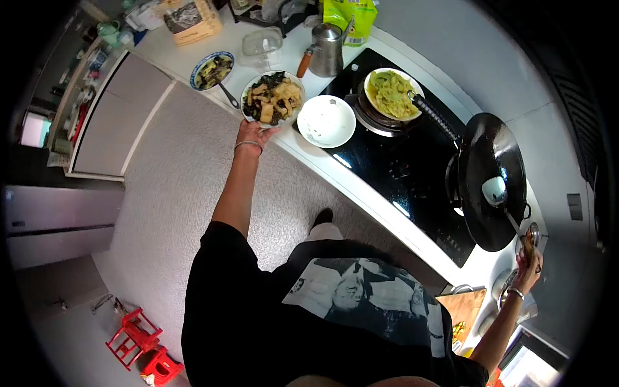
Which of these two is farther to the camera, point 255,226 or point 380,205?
point 255,226

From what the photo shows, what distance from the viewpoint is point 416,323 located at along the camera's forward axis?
0.181 m

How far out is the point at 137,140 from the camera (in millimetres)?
1391

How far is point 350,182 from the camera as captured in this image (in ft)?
1.793

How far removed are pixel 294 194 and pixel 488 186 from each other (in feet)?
3.755

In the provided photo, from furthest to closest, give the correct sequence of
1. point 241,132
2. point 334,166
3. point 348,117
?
point 334,166 → point 348,117 → point 241,132

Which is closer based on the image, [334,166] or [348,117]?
[348,117]

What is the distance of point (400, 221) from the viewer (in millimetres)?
534

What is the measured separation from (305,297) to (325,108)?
1.580 feet

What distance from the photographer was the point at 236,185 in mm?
399

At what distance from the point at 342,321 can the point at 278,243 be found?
1221mm

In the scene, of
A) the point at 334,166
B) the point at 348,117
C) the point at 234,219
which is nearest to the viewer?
the point at 234,219

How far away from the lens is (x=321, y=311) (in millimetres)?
201

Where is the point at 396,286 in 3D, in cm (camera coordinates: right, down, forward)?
(12.6, 12.1, 24.7)

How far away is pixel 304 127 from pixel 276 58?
0.305 m

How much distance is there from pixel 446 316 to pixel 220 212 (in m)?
0.456

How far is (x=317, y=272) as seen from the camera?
266 mm

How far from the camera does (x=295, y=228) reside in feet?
4.489

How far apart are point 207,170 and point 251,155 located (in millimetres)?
1149

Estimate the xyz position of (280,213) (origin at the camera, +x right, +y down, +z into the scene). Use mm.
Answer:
(-199, 79, 1372)

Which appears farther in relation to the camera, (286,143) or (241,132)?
(286,143)

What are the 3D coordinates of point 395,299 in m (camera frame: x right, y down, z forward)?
(0.115, 0.130, 0.223)

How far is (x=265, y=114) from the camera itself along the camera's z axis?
444 millimetres
